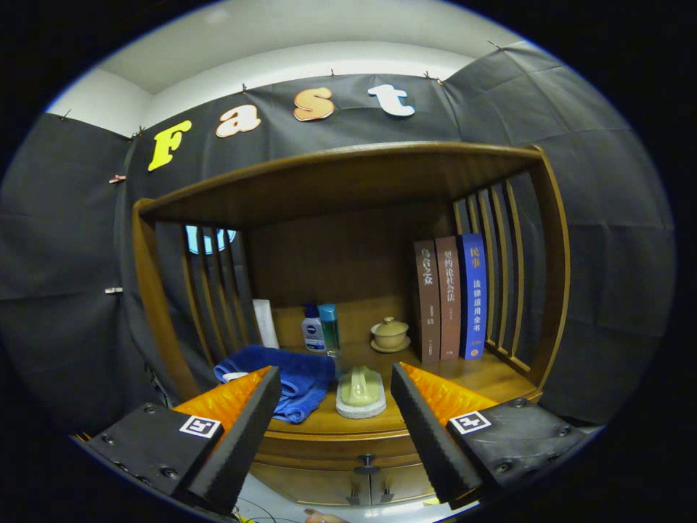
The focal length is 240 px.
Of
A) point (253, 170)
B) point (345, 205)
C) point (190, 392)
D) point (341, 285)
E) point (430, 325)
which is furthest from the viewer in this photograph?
point (341, 285)

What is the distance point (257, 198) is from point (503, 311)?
0.463m

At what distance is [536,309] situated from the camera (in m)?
0.695

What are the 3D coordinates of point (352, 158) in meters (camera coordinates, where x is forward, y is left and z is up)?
(0.216, -0.005, 0.117)

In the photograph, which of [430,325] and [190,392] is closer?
[190,392]

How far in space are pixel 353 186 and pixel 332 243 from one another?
260mm

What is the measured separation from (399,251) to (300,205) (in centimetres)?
27.3

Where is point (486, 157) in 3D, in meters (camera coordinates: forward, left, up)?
(0.216, -0.160, 0.138)

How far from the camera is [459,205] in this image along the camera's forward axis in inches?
21.11

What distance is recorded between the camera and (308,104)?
3.165 ft

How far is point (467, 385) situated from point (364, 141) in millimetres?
1067

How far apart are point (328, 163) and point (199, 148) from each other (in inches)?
46.29

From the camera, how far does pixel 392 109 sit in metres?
0.959

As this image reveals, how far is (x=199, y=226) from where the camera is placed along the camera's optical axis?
0.377 m

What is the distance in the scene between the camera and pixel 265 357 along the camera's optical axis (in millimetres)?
387

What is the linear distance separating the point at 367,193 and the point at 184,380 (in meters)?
0.452

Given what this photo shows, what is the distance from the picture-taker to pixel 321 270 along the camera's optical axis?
579 mm

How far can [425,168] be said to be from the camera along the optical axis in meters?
0.267

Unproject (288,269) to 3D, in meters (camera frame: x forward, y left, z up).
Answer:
(0.583, 0.150, -0.021)

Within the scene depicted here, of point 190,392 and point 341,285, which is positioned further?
point 341,285

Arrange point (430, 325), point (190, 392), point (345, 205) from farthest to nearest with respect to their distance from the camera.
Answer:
point (345, 205)
point (430, 325)
point (190, 392)

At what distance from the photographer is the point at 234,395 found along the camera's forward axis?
88 millimetres
